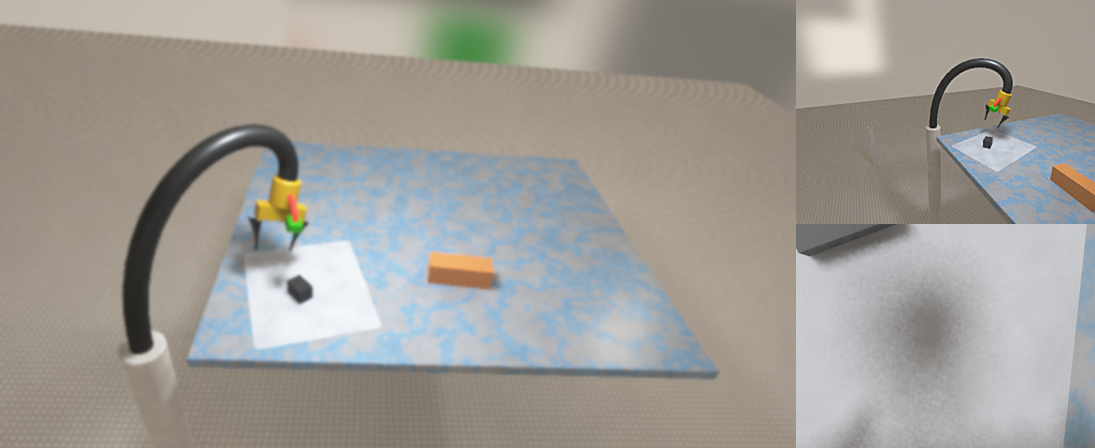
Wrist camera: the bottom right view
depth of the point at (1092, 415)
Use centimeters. From the viewpoint of this photo, the point at (1092, 415) is 20.8 cm away.
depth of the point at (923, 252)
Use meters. From the viewpoint of this photo, the point at (923, 252) is 0.175 m away.
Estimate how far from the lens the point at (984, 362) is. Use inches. Measured from the camera, the point at (984, 362) is 7.5 in away.
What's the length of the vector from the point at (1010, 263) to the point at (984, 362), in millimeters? In the real scene, the point at (1010, 263) and the point at (984, 362) are separated by 47 mm, point to point.
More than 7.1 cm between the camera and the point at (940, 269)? yes
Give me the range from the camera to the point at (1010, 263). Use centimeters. The point at (1010, 263) lies at roughly 18.5 cm from the camera.
